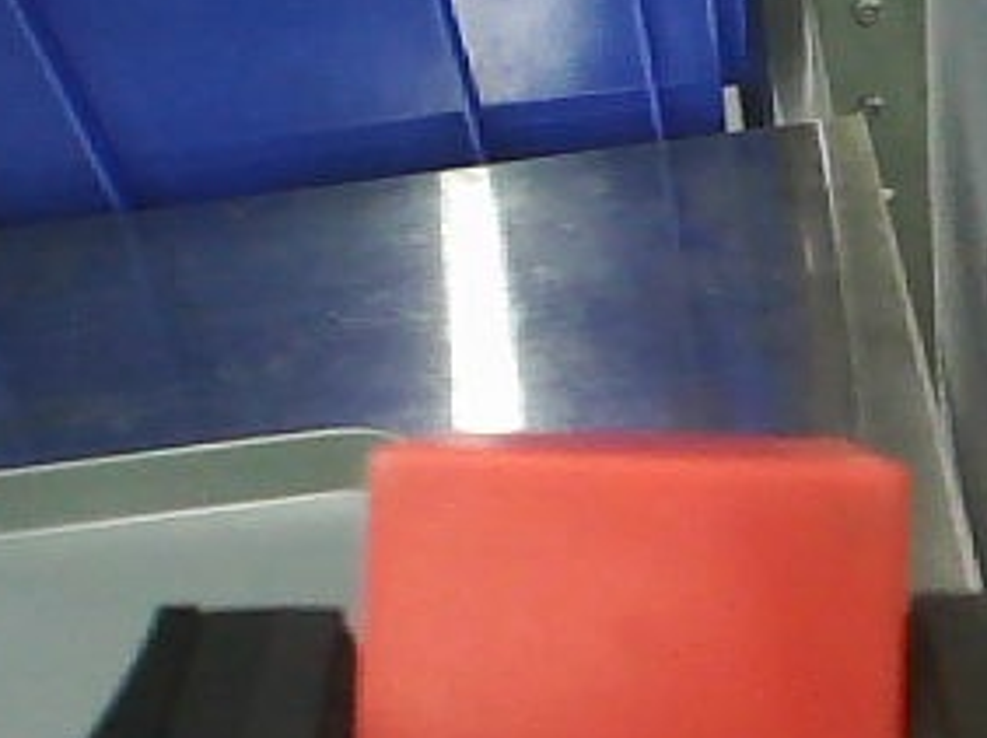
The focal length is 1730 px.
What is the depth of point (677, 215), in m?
0.56
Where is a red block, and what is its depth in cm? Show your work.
Location: (635, 648)
Endpoints: (358, 722), (900, 735)
Size in the image = √((900 − 358)² + (735 − 722)²) = 542 px
True size ≈ 3.3 cm
Depth = focal length × true size / size in the image = 1730 × 3.3 / 542 = 10.5 cm
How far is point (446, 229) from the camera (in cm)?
57.1
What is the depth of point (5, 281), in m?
0.58
